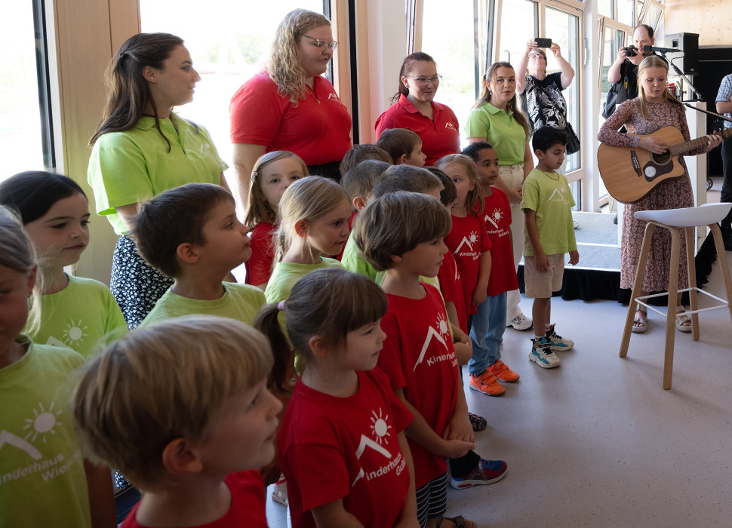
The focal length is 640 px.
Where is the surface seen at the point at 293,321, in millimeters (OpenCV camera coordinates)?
(-138, 111, 1237)

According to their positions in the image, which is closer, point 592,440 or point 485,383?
point 592,440

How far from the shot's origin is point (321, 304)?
1205 mm

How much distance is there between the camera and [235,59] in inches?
114

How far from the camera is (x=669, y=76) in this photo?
5859mm

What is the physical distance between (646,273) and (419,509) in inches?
108

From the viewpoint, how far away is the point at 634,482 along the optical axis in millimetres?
2191

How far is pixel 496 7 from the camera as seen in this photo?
568 centimetres

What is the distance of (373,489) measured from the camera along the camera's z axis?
124 centimetres

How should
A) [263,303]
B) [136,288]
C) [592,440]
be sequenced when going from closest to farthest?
1. [263,303]
2. [136,288]
3. [592,440]

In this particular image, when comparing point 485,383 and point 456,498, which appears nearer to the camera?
point 456,498

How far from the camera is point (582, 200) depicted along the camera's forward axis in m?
8.17

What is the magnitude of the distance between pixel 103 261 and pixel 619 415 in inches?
84.1

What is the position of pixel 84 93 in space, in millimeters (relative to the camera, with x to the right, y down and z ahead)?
(-912, -555, 2092)

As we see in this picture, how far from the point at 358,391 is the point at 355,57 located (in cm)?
273

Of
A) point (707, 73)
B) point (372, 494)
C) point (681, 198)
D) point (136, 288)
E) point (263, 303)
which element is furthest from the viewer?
point (707, 73)

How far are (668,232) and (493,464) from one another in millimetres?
2216

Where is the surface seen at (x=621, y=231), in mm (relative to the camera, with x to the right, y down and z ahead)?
(1587, -204, 4004)

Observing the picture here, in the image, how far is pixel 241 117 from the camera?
2404mm

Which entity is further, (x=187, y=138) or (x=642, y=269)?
(x=642, y=269)

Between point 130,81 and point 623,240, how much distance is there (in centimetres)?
301

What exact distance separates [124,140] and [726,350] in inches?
125

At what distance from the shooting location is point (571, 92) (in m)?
7.83
